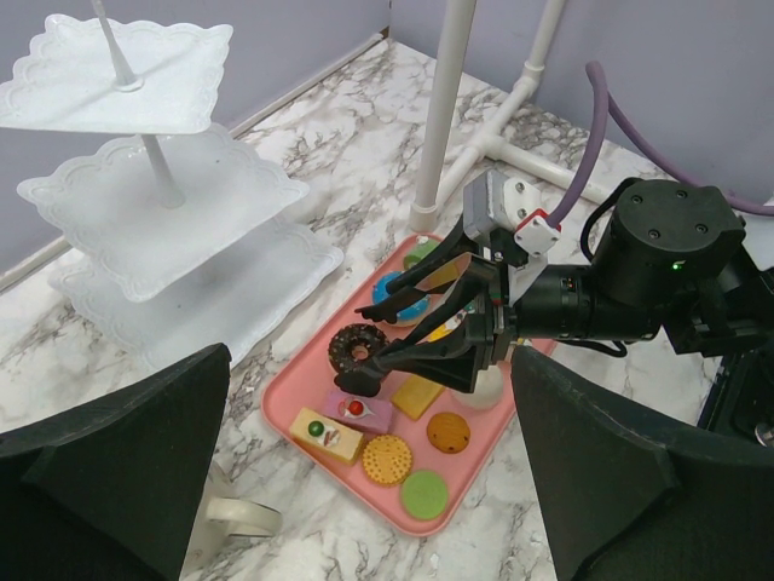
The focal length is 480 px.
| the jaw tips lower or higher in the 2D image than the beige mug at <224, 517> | Higher. |
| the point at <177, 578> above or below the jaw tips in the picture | Below. |
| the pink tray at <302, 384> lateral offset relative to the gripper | 3 inches to the left. |
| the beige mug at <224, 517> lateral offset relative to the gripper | 5 inches to the left. |
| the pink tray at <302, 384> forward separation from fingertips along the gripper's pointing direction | 7 inches. |
